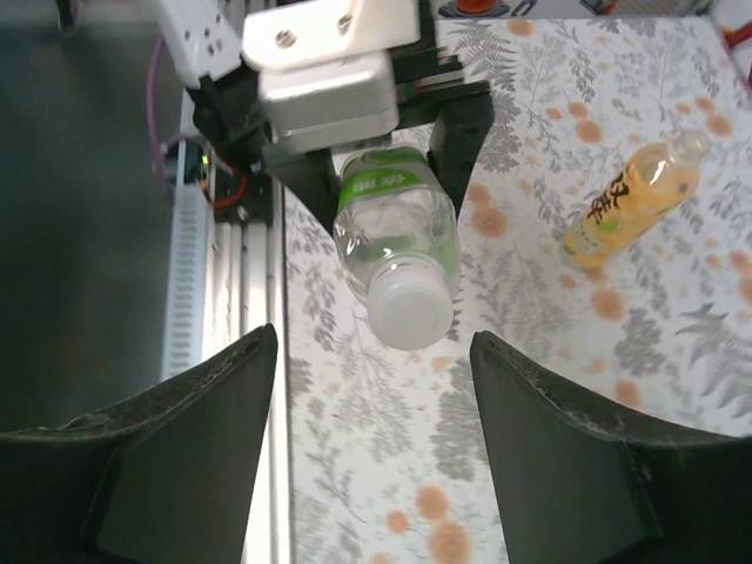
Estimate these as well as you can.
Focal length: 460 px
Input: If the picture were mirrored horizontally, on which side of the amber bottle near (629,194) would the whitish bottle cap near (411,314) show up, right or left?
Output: right
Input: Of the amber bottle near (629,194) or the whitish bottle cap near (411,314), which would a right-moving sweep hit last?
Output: the amber bottle
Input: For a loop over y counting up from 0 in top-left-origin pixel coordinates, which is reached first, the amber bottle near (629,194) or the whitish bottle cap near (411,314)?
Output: the amber bottle
